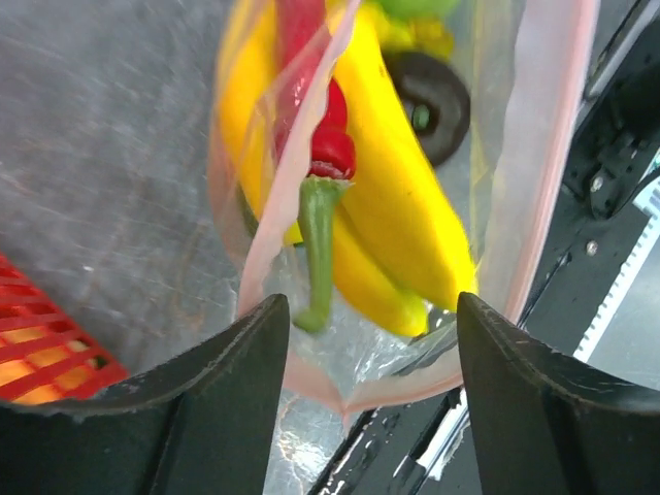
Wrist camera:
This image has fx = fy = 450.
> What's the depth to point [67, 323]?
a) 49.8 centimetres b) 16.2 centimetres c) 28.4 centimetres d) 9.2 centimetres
c) 28.4 centimetres
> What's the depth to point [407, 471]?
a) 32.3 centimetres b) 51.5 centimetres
a) 32.3 centimetres
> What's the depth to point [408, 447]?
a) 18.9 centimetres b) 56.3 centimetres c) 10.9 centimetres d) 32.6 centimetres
d) 32.6 centimetres
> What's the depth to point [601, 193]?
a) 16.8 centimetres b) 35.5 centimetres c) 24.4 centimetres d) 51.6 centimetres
b) 35.5 centimetres
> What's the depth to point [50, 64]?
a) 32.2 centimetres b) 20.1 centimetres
a) 32.2 centimetres
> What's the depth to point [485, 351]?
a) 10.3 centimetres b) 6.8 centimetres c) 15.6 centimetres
a) 10.3 centimetres
